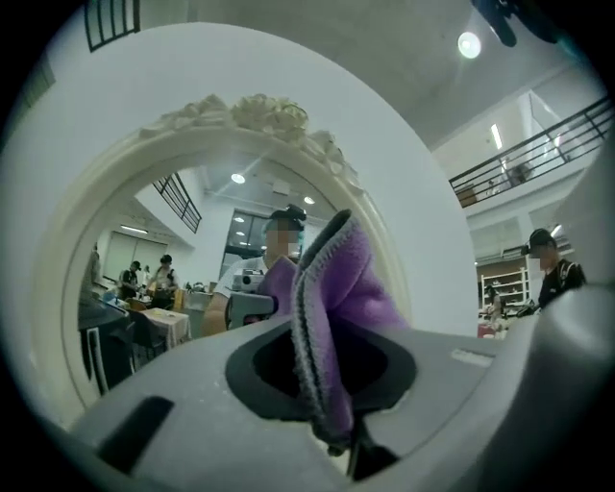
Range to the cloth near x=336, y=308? ~104 mm
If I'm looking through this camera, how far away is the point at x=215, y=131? ~129 mm
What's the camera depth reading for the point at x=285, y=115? ~148 mm
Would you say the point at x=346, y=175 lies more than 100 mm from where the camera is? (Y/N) Y
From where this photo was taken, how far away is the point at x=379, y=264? ~189 mm
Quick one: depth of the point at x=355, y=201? ~186 mm
